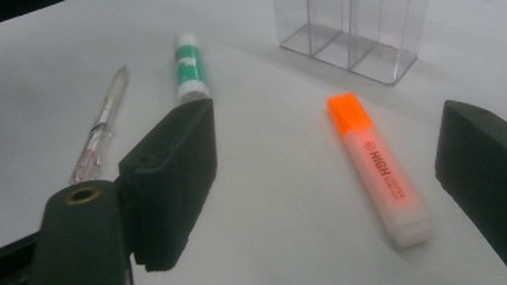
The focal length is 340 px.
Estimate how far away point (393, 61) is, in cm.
27.4
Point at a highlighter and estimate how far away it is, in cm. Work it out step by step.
Position in the image: (396, 199)
Edges: (360, 178), (395, 160)
Span in pixels = √((395 − 360)² + (178 − 160)²) = 39 px
Actual span ≈ 2.4 cm
Depth = focal length × actual span ÷ span in pixels = 340 × 2.4 ÷ 39 = 20.9 cm
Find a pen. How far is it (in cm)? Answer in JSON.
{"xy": [86, 169], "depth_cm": 23.6}
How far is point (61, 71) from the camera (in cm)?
34.1
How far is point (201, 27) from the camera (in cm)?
39.2
